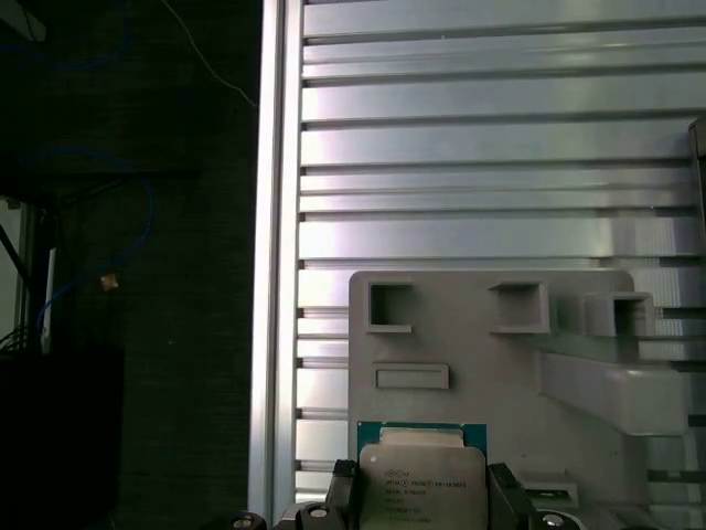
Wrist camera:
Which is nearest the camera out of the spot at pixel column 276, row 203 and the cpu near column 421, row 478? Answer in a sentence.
From the camera's viewpoint, the closer of the spot at pixel column 276, row 203 and the cpu near column 421, row 478 is the cpu near column 421, row 478.
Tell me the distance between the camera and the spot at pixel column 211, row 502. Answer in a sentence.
Looking through the camera, the spot at pixel column 211, row 502 is about 125.2 centimeters away.
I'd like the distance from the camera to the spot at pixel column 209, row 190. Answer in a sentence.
From the viewpoint of this photo, the spot at pixel column 209, row 190 is 132.3 centimeters away.
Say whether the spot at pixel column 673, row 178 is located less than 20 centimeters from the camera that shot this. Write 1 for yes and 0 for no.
0
